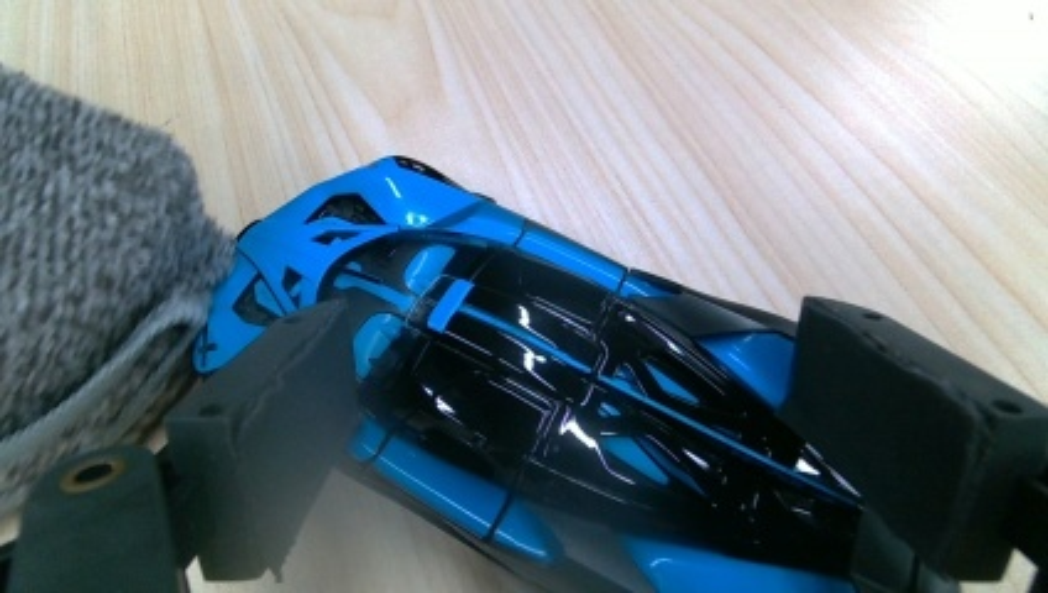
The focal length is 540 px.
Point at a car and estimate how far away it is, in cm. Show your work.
Position in the image: (569, 389)
Edge pixels: (236, 267), (854, 533)
Apparent span = √((854 − 236)² + (533 − 267)²) = 673 px
Actual span ≈ 12.4 cm
Distance from the camera = focal length × actual span / apparent span = 540 × 12.4 / 673 = 9.9 cm
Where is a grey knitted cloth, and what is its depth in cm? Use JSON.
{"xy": [114, 248], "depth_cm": 9.6}
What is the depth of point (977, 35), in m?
0.185
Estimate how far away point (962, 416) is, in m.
0.057
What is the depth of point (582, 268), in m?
0.108
